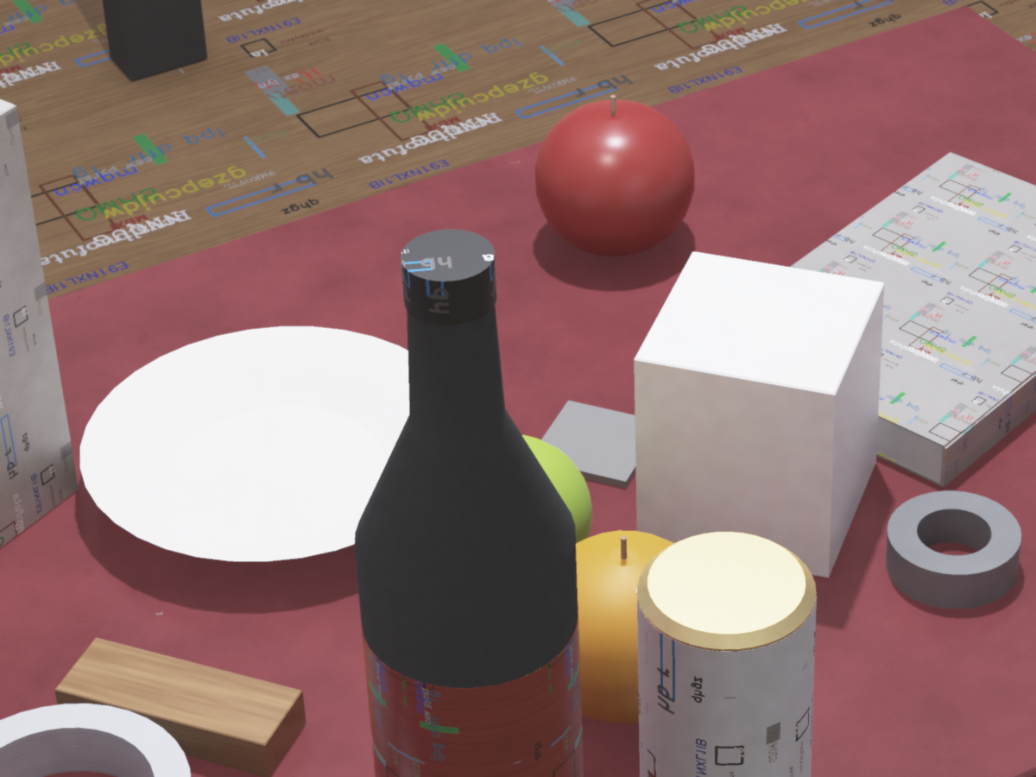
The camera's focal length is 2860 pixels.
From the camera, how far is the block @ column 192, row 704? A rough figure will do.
1164 mm
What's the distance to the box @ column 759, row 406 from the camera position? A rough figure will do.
1200 mm
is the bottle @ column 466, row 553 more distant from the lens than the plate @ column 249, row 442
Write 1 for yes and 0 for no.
0
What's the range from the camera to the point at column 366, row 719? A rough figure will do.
1180 mm
